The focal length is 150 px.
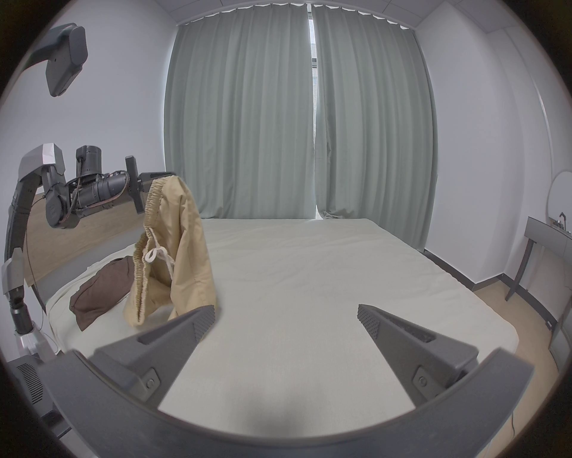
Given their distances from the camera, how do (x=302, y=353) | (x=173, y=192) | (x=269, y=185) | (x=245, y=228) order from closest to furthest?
(x=173, y=192)
(x=302, y=353)
(x=245, y=228)
(x=269, y=185)

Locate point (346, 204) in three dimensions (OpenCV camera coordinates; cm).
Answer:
(57.7, -24.3, 140.8)

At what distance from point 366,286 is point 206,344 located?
546mm

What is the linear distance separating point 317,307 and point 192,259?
14.59 inches

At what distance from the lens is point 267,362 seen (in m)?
0.28

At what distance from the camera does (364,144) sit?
3.986 feet

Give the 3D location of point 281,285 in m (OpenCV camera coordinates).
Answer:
(-0.015, 0.201, 0.541)

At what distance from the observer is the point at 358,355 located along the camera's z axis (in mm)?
275

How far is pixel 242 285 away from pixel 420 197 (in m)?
1.83

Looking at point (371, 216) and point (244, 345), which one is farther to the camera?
point (371, 216)

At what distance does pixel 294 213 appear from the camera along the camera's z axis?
1.49 metres

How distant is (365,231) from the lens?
1.10 metres

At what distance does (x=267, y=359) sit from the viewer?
0.929 ft

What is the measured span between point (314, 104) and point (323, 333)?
1599 mm

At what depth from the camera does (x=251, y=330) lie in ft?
1.18

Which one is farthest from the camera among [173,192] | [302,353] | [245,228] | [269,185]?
[269,185]

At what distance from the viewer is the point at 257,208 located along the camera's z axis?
4.849 ft

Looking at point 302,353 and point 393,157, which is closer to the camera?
point 302,353

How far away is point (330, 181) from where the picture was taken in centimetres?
137.0

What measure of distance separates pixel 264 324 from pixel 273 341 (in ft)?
0.19

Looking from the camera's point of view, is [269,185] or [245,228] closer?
[245,228]

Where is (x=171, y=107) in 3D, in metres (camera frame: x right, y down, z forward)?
(-1.144, -1.217, 1.066)

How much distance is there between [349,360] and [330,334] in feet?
0.27
